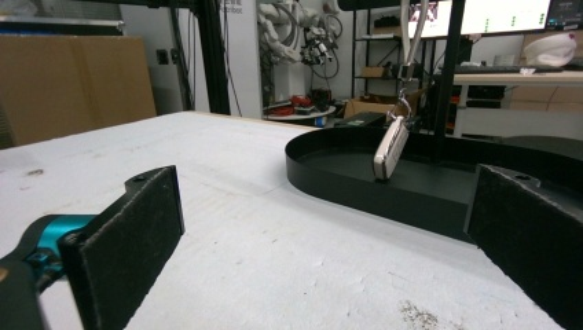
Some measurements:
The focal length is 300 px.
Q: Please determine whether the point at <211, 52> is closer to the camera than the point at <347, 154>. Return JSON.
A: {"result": false}
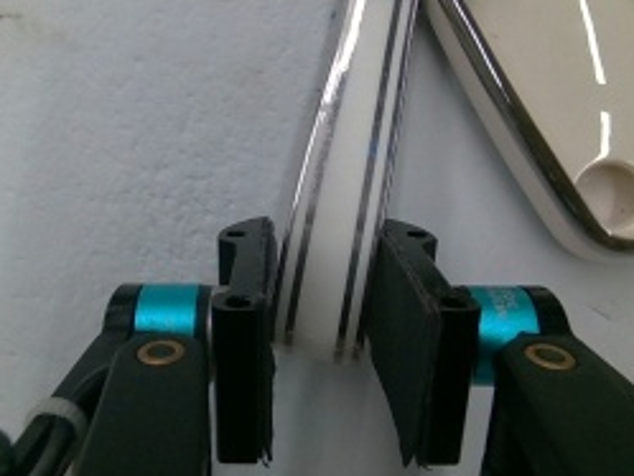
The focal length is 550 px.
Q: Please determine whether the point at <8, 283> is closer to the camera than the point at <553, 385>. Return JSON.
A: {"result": false}
